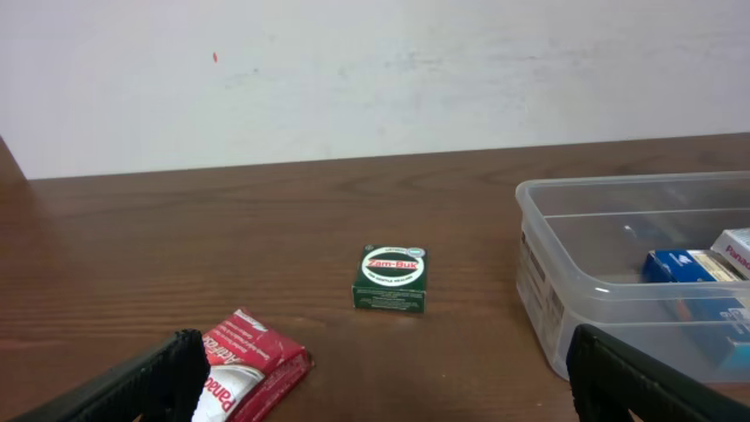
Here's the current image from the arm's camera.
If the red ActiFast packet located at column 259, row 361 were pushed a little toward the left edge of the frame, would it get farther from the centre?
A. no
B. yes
B
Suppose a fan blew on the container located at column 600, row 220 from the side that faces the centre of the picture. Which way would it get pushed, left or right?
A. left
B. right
B
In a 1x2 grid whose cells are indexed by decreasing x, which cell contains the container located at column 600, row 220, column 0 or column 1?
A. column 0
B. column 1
A
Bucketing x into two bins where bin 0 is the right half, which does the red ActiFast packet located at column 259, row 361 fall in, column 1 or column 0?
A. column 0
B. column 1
B
